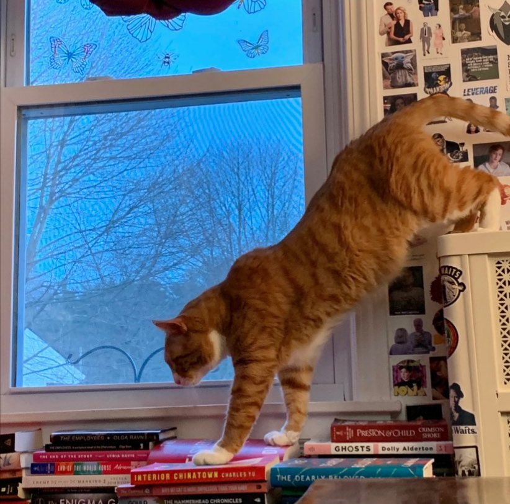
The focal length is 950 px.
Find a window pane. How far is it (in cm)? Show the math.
Position in the image: (141, 224)
Edges: (15, 355), (290, 90)
Span in pixels = √((290 − 15)² + (355 − 90)²) = 382 px
Real span ≈ 68.4 cm
Depth = focal length × real span / span in pixels = 950 × 68.4 / 382 = 170.1 cm
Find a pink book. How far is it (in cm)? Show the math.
Position in the image: (196, 445)
Edges: (151, 450), (298, 449)
Span in pixels = √((298 − 151)² + (450 − 449)²) = 147 px
Real span ≈ 22.0 cm
Depth = focal length × real span / span in pixels = 950 × 22.0 / 147 = 142.2 cm
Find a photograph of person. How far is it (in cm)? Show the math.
Position in the image: (407, 293)
Edges: (402, 314), (414, 266)
Span in pixels = √((414 − 402)² + (314 − 266)²) = 49 px
Real span ≈ 7.8 cm
Depth = focal length × real span / span in pixels = 950 × 7.8 / 49 = 151.2 cm
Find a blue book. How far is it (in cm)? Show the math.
Position in the image: (345, 469)
Edges: (271, 473), (431, 465)
Span in pixels = √((431 − 271)² + (473 − 465)²) = 160 px
Real span ≈ 21.5 cm
Depth = focal length × real span / span in pixels = 950 × 21.5 / 160 = 127.7 cm
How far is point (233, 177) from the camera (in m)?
1.692
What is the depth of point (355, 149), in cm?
146.6
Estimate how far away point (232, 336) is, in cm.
146.5
